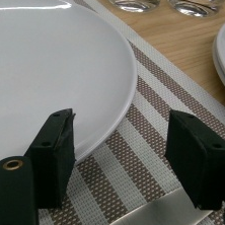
The knife blade at (158,217) or the spot at pixel (136,44): which one is farther away from the camera?
the spot at pixel (136,44)

How much farther away does the spot at pixel (170,107) sit than the spot at pixel (115,120)? Use inches.
1.5 inches

How much farther into the scene does the spot at pixel (142,88) lie than the spot at pixel (124,172)? Use inches.
1.8 inches

Find the distance between the spot at pixel (69,221) and the camera. Use inches.
4.1 inches

From this vantage point, how far off is the spot at pixel (192,131)? Use inches.
3.1 inches

What is the distance between the spot at pixel (192,131) and the knife blade at (158,217), measured point to point? Use inches.
2.1 inches

For the log: distance between the spot at pixel (124,172) and the spot at pixel (69,221)? Use inches.
1.5 inches

Please give distance of the spot at pixel (136,44) from the spot at pixel (115,120). Use inches.
4.3 inches

